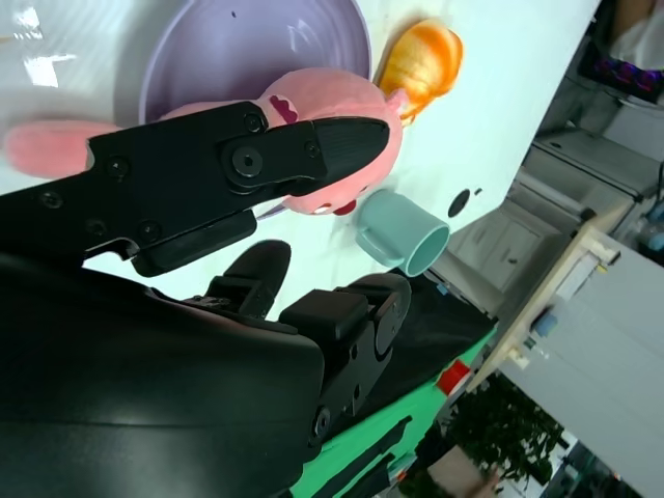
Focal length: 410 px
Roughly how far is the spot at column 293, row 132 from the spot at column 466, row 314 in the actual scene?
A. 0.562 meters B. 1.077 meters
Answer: B
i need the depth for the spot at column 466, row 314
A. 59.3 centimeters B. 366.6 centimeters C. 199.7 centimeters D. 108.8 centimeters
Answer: D
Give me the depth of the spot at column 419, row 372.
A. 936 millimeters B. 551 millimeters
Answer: A
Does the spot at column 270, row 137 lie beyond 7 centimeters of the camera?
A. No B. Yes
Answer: B
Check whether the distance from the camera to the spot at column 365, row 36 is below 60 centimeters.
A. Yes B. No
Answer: A
